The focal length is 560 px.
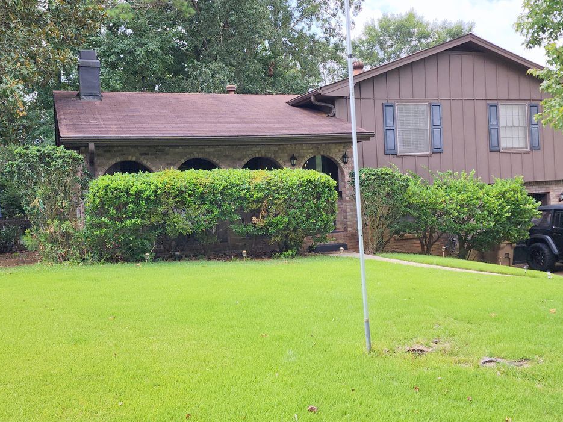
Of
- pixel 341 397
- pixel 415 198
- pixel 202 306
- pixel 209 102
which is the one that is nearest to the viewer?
pixel 341 397

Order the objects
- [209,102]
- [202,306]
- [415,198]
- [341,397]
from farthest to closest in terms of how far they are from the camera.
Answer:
[209,102] → [415,198] → [202,306] → [341,397]

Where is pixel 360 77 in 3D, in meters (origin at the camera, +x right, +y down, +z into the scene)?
(2.31, -3.85, 16.10)

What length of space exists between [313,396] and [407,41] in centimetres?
3864

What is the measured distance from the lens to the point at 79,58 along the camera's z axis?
16.3 m

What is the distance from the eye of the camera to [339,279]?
9617mm

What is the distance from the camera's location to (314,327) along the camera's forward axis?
6268 millimetres

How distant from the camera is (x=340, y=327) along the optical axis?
20.5 ft

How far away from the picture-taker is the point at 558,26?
8585 millimetres

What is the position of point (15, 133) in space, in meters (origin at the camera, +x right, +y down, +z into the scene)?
(-6.93, -2.01, 14.83)

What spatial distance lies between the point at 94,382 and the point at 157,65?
67.1ft

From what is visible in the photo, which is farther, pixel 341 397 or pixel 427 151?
pixel 427 151

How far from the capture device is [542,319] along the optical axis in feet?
22.0

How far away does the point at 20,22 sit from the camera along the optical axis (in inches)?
529

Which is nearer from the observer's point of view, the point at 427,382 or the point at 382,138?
the point at 427,382

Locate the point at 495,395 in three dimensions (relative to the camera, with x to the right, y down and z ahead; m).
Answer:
(1.64, 1.42, 4.22)

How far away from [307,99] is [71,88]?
10.9 m

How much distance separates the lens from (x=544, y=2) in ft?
27.3

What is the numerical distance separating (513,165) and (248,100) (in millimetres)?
9018

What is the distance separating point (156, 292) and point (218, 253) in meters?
5.57

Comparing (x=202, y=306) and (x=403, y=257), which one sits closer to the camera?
(x=202, y=306)

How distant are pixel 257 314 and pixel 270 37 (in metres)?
20.9

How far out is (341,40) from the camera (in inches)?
1192
